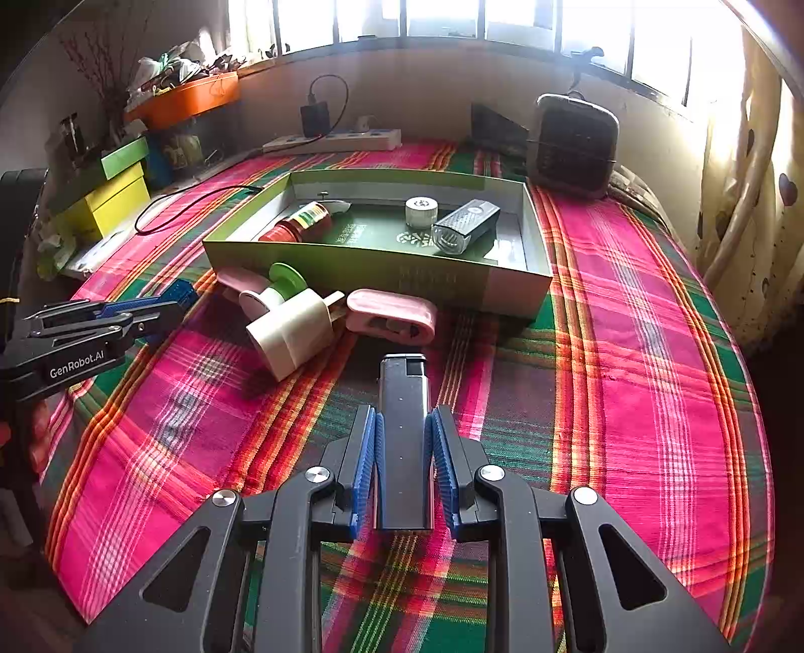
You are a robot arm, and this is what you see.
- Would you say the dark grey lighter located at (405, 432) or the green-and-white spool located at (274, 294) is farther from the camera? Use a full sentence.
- Of the dark grey lighter located at (405, 432) and the green-and-white spool located at (274, 294), the camera is farther from the green-and-white spool.
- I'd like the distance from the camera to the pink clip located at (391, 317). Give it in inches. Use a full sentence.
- The range from the camera to the pink clip located at (391, 317) is 6.1 in.
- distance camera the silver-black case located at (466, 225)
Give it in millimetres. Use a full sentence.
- The distance between the lens and the silver-black case located at (466, 225) is 210 mm.
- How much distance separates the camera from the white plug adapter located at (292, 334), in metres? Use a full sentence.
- In camera coordinates, the white plug adapter located at (292, 334) has a depth of 0.140 m.
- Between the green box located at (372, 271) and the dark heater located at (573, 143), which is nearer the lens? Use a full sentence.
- Between the dark heater located at (573, 143) and the green box located at (372, 271), the one more in the foreground is the green box.
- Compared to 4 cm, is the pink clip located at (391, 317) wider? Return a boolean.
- false
